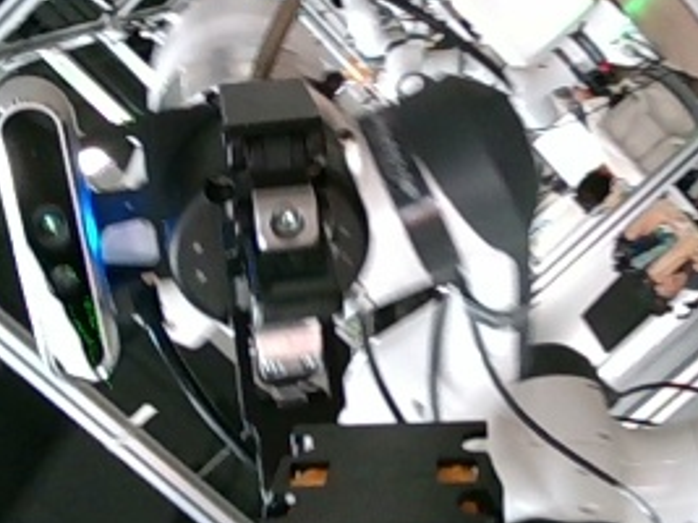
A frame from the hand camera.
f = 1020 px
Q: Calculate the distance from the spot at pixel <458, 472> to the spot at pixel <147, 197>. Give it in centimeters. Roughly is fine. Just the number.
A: 24
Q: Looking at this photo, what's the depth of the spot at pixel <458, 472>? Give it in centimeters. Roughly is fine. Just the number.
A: 15
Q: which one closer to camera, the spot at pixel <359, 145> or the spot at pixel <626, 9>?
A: spot at pixel <359, 145>
